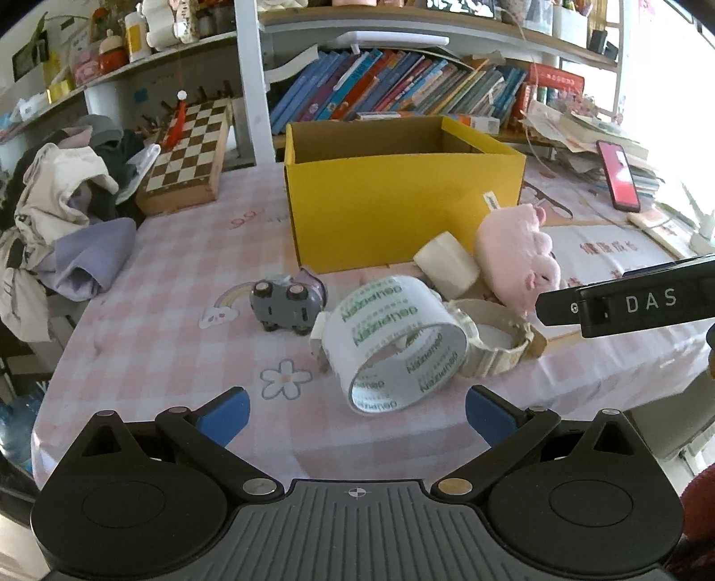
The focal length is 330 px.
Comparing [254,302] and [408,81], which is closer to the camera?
[254,302]

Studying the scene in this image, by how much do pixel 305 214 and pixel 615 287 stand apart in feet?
0.824

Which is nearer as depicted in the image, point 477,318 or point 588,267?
point 477,318

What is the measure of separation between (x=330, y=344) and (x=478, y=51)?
928 mm

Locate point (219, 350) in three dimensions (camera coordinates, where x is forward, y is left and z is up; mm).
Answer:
(264, 118, -36)

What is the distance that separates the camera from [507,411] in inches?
3.95

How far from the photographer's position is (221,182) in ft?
1.855

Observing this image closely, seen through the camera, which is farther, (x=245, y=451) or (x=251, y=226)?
(x=251, y=226)

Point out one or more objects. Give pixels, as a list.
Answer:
- tape roll (393, 344)

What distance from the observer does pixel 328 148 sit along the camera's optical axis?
17.27 inches

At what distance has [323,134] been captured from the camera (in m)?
0.425

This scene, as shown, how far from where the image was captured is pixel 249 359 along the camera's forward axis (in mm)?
257

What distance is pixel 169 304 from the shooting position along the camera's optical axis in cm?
31.1

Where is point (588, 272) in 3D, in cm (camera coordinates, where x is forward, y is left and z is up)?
(33.2, -27.6, 4.3)

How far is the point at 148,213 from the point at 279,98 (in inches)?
15.09

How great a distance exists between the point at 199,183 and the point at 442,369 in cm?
46.0

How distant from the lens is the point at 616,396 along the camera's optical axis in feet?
0.821

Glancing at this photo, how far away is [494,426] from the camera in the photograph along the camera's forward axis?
107 millimetres
